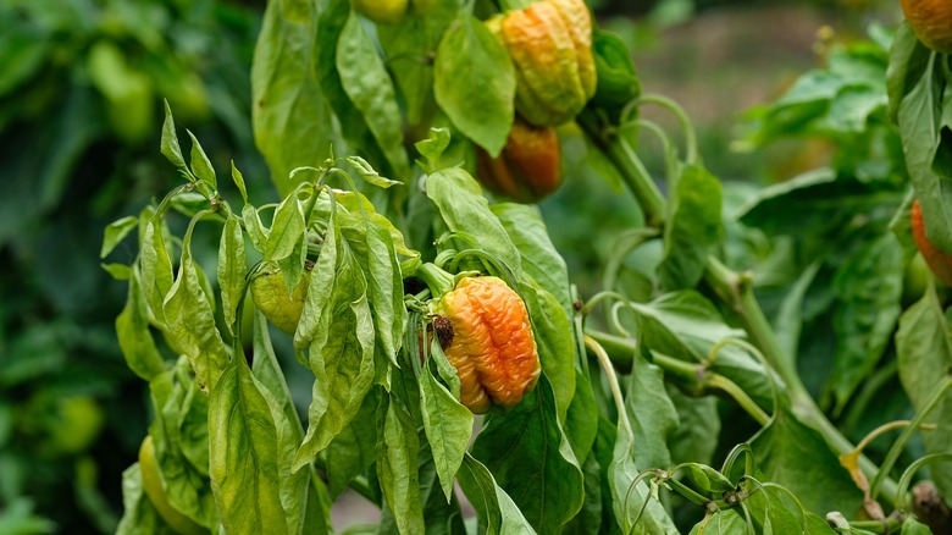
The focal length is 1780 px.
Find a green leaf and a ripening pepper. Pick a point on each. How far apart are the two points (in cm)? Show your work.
Green leaf: pixel (338, 352), depth ≈ 91.7 cm
Ripening pepper: pixel (490, 342), depth ≈ 95.5 cm
Gap across the image ≈ 7.8 cm
Depth gap = 95.5 - 91.7 = 3.8 cm
Total distance = √(gap across the image² + depth gap²) = √(7.8² + 3.8²) = 8.7 cm
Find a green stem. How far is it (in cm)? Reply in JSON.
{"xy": [780, 359], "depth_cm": 126.3}
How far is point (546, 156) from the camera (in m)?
1.221
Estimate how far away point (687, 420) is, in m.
1.176
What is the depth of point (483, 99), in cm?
113.8
